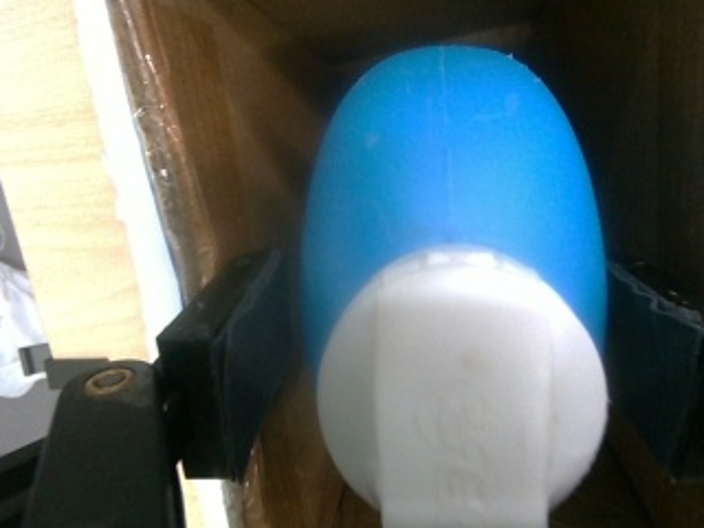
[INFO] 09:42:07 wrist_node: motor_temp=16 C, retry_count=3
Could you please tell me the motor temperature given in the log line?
16 C
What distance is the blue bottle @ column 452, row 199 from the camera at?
6.8 cm.
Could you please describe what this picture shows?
A close-up view shows a rounded blue container with a white cap between dark gripper fingers, above the inside of a brown box.
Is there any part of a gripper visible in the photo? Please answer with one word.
Yes
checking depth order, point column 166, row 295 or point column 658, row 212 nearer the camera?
Point column 658, row 212.
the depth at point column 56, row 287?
31.1 cm.
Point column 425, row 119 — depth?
7.3 cm.
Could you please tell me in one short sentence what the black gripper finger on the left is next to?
The black gripper finger is next to the blue and white container.
